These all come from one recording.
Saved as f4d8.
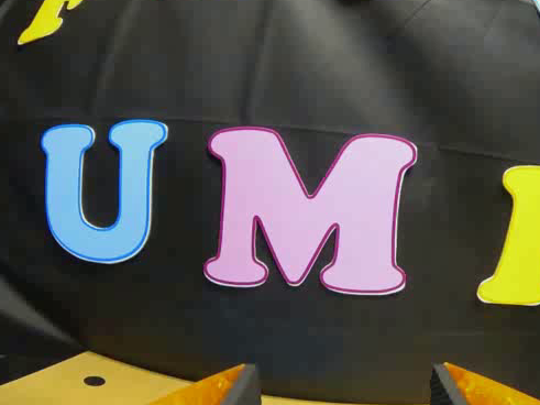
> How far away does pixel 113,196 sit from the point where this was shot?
664 mm
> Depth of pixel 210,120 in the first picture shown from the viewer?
634 mm
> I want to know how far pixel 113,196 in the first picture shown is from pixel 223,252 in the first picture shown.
263 mm
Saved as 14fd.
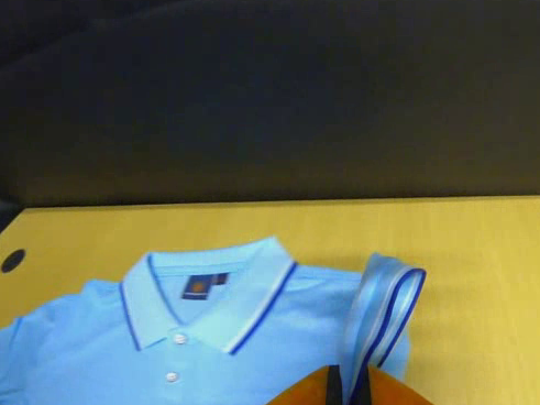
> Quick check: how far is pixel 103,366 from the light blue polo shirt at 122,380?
29 mm
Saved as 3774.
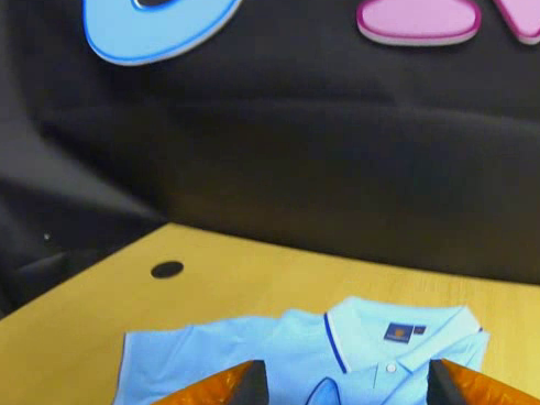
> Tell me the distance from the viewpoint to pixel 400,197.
380 mm
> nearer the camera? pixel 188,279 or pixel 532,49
pixel 532,49
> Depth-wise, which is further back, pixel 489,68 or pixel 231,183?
pixel 231,183
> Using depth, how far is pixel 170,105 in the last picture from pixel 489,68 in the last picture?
384 mm
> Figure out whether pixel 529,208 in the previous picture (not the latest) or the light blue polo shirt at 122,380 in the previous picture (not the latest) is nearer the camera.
the light blue polo shirt at 122,380 in the previous picture (not the latest)
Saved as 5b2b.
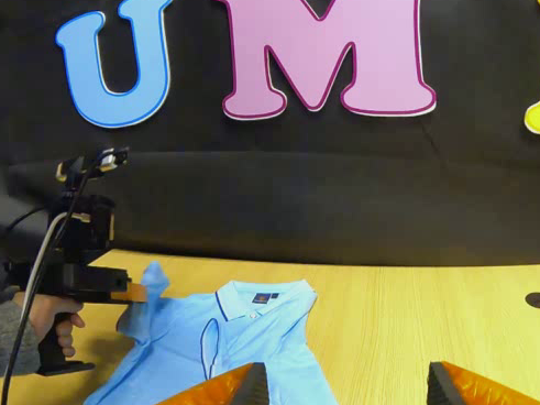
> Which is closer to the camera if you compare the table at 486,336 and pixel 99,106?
the table at 486,336
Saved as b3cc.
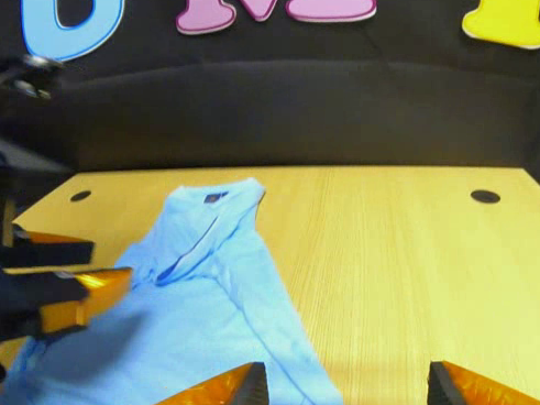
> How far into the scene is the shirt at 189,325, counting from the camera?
350 mm
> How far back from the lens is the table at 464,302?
312 mm
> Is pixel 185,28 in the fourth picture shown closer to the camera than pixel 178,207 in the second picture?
no
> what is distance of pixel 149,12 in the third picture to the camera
363 mm
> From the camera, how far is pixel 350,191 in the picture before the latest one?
584 mm
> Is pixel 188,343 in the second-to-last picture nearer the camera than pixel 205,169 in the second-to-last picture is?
yes
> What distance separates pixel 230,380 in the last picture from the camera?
133 mm
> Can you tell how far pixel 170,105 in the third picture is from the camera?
450 mm
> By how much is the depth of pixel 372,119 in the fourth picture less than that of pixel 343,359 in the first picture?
100 mm
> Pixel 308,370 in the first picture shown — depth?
634 mm
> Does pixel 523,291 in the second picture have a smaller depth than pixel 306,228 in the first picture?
yes
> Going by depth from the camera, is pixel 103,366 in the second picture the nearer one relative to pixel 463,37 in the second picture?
no
